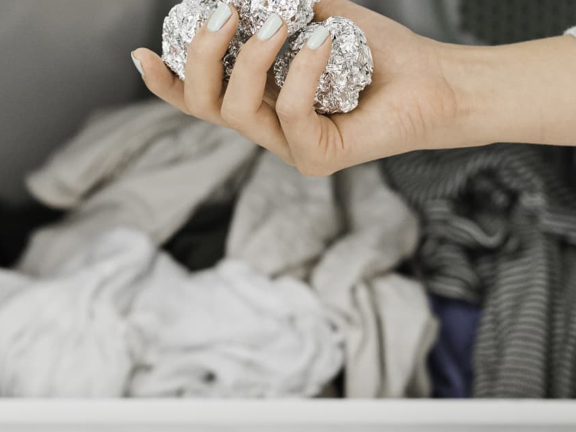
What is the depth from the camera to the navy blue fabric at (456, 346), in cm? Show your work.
Opposite edges: (454, 299), (450, 398)
Actual span parallel to the image plane: about 11.2 cm
Apparent span = sqrt((454 - 450)^2 + (398 - 299)^2) = 99 px
Focal length: about 830 px
Distance = focal length * actual span / apparent span = 830 * 11.2 / 99 = 93.9 cm
